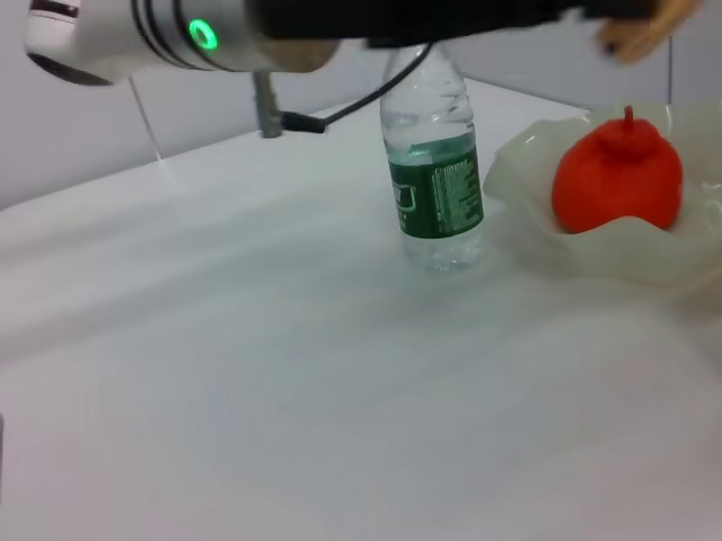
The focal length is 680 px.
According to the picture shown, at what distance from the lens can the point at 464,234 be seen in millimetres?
456

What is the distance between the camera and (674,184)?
0.449 metres

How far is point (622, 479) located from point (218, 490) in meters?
0.185

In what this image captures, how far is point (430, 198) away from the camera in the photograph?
0.440 metres

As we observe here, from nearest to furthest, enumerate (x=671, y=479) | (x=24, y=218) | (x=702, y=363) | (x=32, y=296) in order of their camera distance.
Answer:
(x=671, y=479)
(x=702, y=363)
(x=32, y=296)
(x=24, y=218)

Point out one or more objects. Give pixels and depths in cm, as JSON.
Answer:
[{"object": "bottle", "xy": [434, 169], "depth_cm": 43.0}]

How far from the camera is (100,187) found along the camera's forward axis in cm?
77.3

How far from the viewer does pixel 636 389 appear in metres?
0.339

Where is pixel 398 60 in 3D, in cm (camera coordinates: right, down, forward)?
(1.8, -12.8, 41.5)

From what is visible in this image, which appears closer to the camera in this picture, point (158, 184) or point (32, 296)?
point (32, 296)

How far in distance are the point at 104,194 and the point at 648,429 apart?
62.2 cm

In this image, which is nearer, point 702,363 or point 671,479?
point 671,479

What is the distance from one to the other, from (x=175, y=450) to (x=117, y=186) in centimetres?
48.0

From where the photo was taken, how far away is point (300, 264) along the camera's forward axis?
523mm

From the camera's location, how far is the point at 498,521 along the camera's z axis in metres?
0.286

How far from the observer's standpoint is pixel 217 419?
0.377 m

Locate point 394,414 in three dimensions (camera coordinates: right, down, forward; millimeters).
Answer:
(13, 74, 355)

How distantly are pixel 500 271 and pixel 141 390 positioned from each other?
0.241 metres
